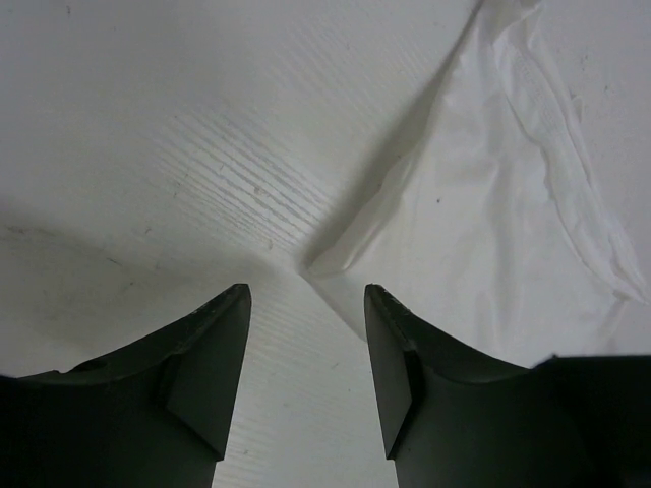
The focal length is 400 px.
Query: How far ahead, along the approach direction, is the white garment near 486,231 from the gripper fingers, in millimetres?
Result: approx. 89 millimetres
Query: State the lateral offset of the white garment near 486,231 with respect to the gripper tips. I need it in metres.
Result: right: 0.114 metres
